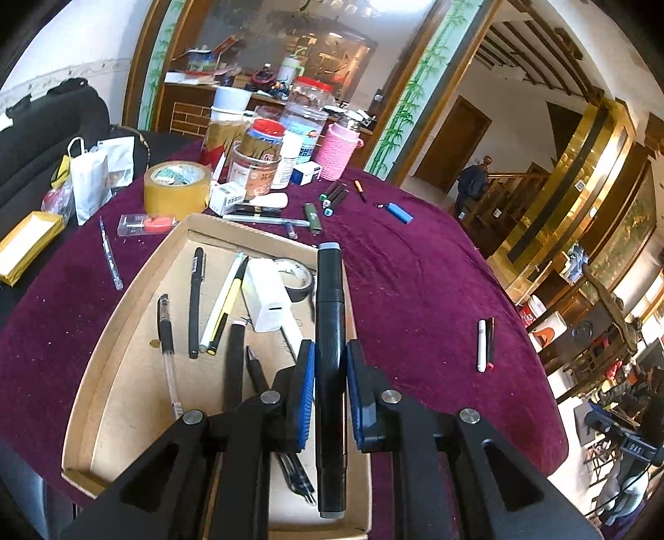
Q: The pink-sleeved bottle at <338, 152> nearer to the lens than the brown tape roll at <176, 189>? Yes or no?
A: No
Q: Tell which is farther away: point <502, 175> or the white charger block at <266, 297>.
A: Point <502, 175>
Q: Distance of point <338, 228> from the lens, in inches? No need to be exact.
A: 18 in
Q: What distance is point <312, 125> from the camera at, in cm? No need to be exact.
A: 48 cm
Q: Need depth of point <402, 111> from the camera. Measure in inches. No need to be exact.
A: 47 in
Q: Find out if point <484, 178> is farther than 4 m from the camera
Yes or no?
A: No
